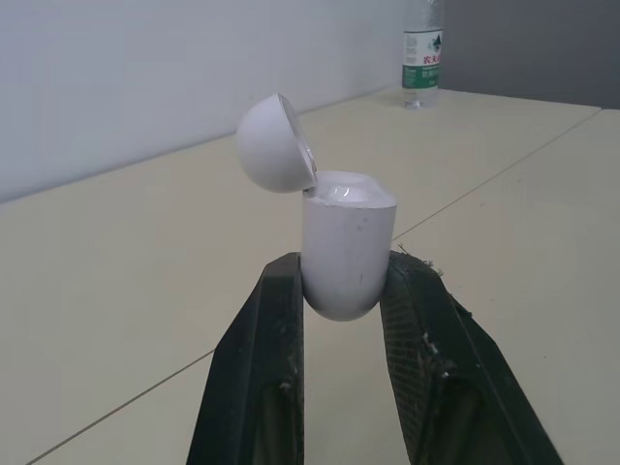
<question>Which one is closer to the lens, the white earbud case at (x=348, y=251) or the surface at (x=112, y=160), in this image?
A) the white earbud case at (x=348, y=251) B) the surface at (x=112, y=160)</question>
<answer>A)</answer>
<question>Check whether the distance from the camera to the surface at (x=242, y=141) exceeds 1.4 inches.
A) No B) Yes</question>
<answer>B)</answer>
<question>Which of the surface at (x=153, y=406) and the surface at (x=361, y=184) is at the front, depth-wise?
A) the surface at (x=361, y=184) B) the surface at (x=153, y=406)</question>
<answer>A)</answer>
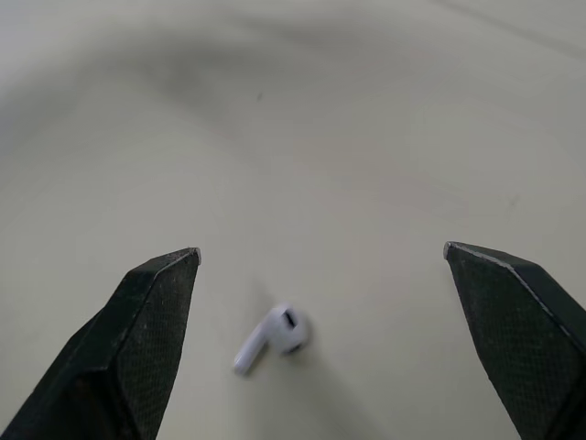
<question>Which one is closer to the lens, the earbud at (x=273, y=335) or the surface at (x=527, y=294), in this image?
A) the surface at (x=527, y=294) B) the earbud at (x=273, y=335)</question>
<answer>A)</answer>
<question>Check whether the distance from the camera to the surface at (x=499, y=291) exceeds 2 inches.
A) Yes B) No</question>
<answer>A)</answer>
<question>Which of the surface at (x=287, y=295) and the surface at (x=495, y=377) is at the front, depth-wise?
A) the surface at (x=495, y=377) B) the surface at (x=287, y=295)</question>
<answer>A)</answer>
